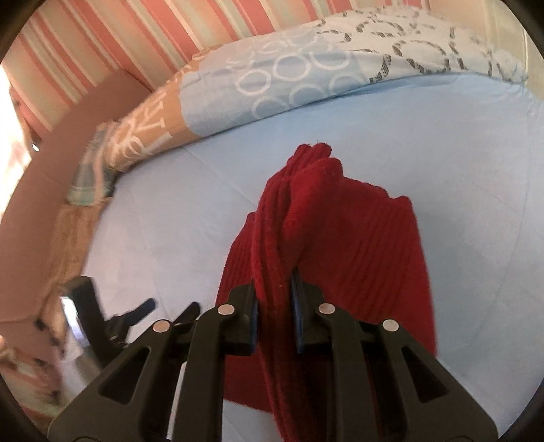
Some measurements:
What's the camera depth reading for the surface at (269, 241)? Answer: Around 10.8 centimetres.
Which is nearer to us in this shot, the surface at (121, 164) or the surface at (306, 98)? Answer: That would be the surface at (306, 98).
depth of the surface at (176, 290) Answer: That's 32.5 centimetres.
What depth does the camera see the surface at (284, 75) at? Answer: About 41.8 centimetres.
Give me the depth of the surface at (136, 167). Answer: Its depth is about 76.1 centimetres.
